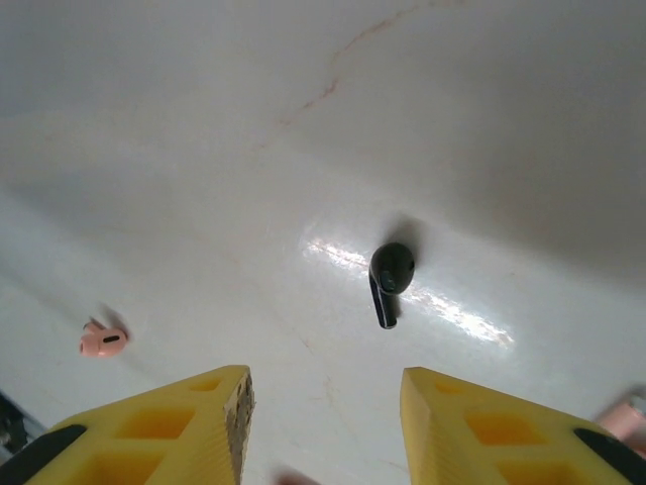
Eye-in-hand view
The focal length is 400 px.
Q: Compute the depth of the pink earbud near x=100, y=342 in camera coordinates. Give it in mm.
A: about 209 millimetres
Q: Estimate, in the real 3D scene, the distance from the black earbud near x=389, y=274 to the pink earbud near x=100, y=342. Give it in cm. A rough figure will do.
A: about 17 centimetres
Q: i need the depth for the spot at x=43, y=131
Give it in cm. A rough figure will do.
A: about 18 centimetres
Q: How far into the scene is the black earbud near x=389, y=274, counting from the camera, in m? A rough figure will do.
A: about 0.11 metres
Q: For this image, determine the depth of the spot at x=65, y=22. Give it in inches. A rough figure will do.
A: about 6 inches
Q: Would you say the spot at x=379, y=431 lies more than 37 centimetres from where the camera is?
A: no
